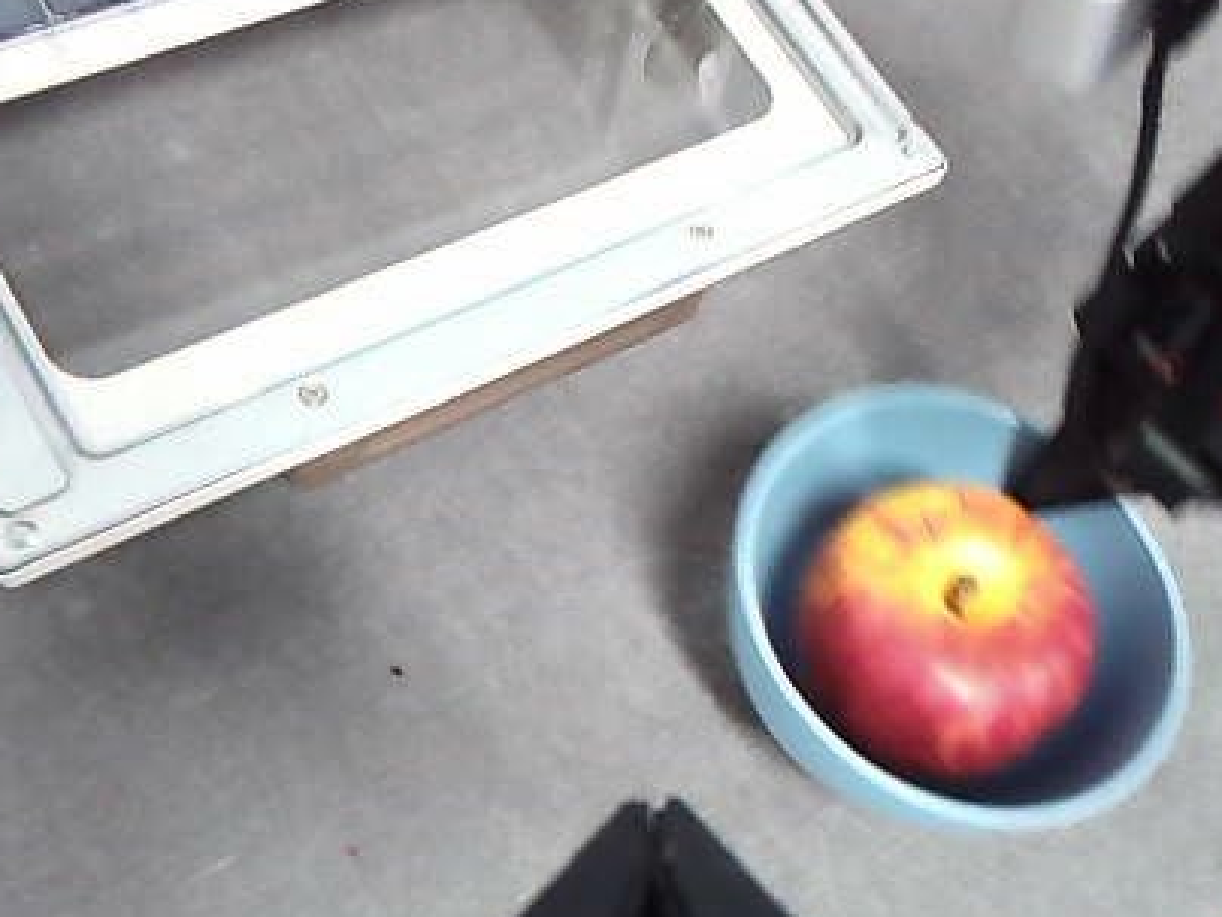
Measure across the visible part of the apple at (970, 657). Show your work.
Actual size ~ 7.3 cm
Endpoints: (838, 525), (1046, 733)
Size in the image = sqrt((1046 - 838)**2 + (733 - 525)**2) = 294 px
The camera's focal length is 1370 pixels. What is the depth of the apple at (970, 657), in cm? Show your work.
Depth = focal length * actual size / size in the image = 1370 * 7.3 / 294 = 34.0 cm
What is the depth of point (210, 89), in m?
0.427
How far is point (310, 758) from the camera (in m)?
0.357
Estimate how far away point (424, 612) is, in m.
0.379
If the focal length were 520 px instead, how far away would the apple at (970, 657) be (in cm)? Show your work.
Depth = focal length * actual size / size in the image = 520 * 7.3 / 294 = 12.9 cm
